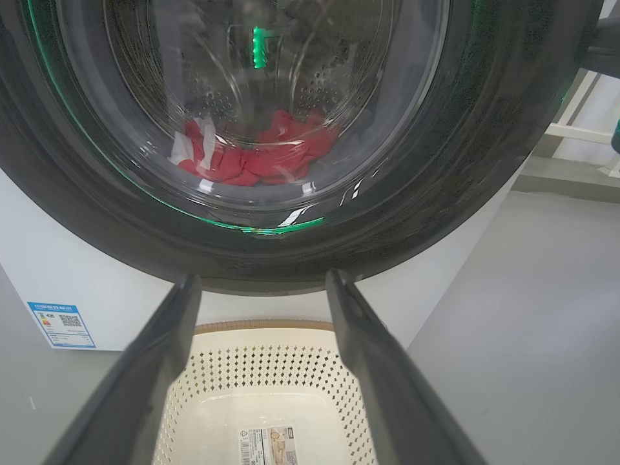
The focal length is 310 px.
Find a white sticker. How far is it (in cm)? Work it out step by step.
Location: (267, 443)
Endpoints: (239, 445), (295, 445)
Size in pixels = 295 - 239 = 56 px
Actual size ≈ 8.1 cm
Distance = focal length * actual size / size in pixels = 310 * 8.1 / 56 = 44.8 cm
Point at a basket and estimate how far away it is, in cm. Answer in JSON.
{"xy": [267, 388], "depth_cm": 51.2}
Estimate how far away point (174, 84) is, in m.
0.342
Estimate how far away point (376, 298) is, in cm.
45.5
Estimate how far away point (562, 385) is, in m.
0.590
